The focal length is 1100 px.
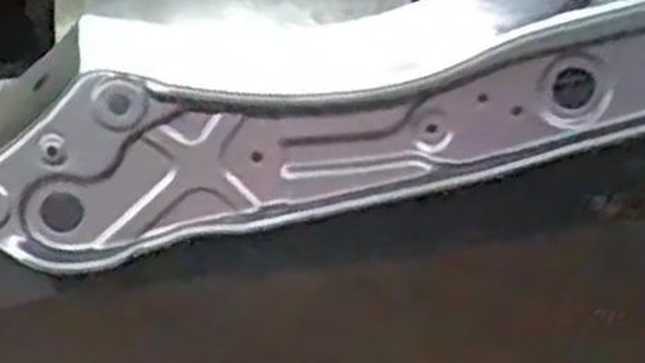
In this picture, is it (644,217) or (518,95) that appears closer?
(518,95)

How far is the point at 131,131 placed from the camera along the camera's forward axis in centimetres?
62.4

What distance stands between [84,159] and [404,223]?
195 millimetres

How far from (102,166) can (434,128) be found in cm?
19.4

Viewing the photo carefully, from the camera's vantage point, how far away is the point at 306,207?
0.651 m

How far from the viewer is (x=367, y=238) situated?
67.3cm

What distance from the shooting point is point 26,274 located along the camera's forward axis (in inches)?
25.64

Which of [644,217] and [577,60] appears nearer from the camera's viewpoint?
[577,60]

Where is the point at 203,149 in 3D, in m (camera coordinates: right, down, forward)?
(-0.069, -0.019, 0.638)

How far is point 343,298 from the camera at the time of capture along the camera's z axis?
705mm

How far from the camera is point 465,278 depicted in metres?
0.715

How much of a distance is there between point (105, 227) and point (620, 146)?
30.9cm

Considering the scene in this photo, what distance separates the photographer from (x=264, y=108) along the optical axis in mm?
633

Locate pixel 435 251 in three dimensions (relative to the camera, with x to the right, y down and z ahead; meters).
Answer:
(0.070, 0.044, 0.693)

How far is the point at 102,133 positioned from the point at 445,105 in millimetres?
199

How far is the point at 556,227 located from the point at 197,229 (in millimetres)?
227

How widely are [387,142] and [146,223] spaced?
0.150 m

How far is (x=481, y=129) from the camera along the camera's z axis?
0.653 m

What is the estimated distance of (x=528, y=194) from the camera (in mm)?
680

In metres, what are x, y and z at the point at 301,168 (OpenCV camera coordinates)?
(-0.013, -0.008, 0.648)
